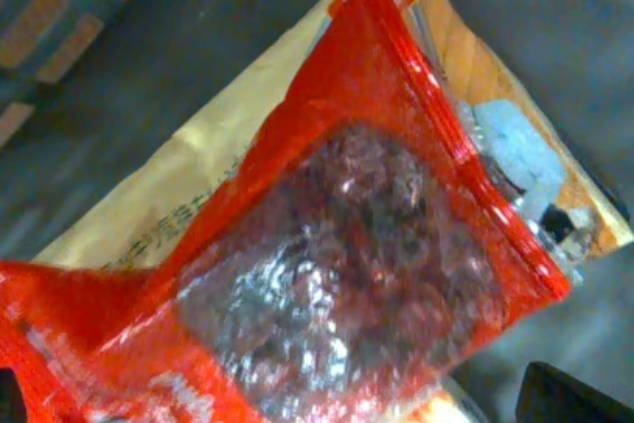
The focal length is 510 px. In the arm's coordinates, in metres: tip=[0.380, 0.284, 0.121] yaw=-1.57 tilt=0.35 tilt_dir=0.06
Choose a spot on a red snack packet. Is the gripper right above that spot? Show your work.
Red snack packet: pixel (358, 263)
Where the gripper would land: (273, 334)
Error right in the image ~ 0.021 m
Error up in the image ~ 0.019 m
Image right, in the arm's axes = (cos(yaw), sin(yaw)) = (cos(-1.57), sin(-1.57)) = (0.001, -1.000)
Image up, in the arm's axes = (-sin(yaw), cos(yaw)) = (1.000, 0.001)
Move = error right * image right + error up * image up = 0.021 * (0.001, -1.000) + 0.019 * (1.000, 0.001) = (0.019, -0.021) m
Target = tip + move = (0.380, 0.284) + (0.019, -0.021) = (0.399, 0.263) m
Distance to move = sqrt(0.019**2 + (-0.021)**2) = 0.028 m
Lined up (within 0.02 m)? 0.028 >= 0.02, so no
